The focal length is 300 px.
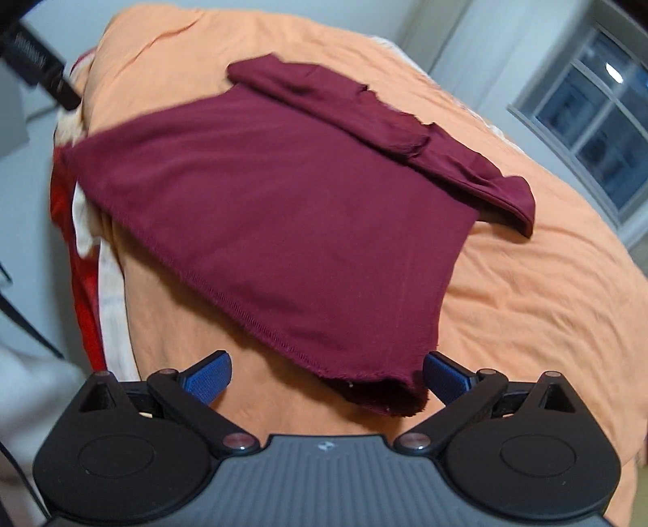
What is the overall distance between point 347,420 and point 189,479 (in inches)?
6.69

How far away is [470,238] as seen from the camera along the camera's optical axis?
0.351m

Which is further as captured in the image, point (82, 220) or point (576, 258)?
point (576, 258)

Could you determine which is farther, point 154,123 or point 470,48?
point 470,48

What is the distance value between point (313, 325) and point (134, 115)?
14.37 inches

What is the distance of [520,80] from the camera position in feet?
5.221

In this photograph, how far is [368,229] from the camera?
11.51 inches

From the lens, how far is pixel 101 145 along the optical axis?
0.222 meters

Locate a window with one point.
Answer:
(599, 134)

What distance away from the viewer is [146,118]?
0.255m

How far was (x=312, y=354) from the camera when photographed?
0.680ft

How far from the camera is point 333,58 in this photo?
0.619 m

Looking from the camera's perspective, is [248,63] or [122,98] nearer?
[122,98]

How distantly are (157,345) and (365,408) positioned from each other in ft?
0.511

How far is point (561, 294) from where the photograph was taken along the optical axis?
12.52 inches

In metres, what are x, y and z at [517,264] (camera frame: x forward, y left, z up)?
(0.345, -0.246, 0.031)

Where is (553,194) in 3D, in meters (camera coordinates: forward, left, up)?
(0.557, -0.531, 0.223)

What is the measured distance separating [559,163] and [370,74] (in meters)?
2.050
